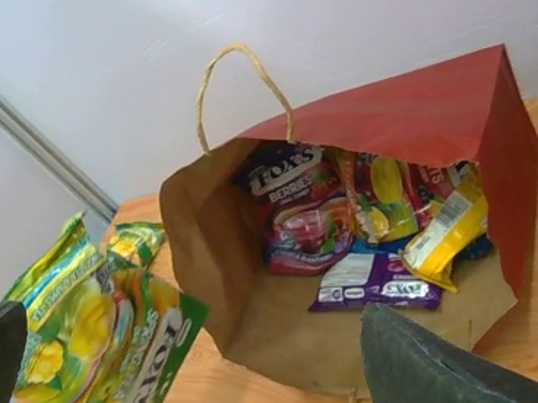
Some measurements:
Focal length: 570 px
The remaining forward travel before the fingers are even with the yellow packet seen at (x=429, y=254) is 24.1 cm.
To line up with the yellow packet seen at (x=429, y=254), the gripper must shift right.
